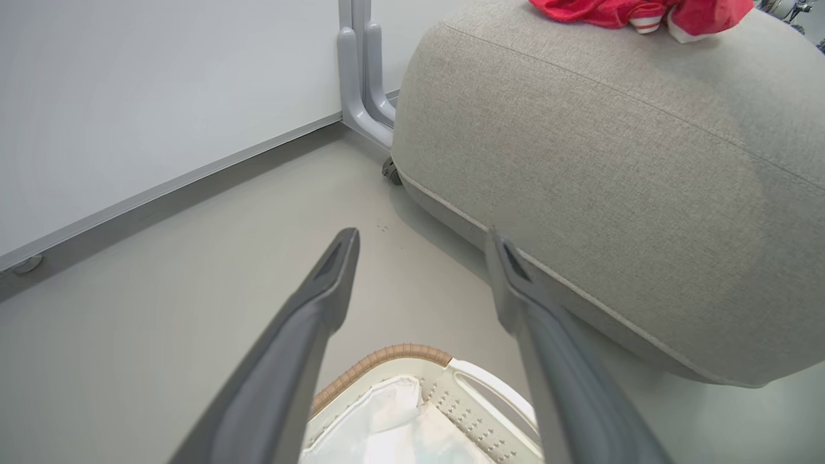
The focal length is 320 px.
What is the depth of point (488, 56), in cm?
33.6
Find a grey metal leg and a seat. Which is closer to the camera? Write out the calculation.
Grey metal leg: pixel (348, 76), depth ≈ 61.1 cm
Seat: pixel (612, 160), depth ≈ 28.8 cm
Compare the depths: 28.8 < 61.1
Closer to the camera: seat
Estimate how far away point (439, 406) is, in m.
0.33
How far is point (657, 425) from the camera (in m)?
0.39
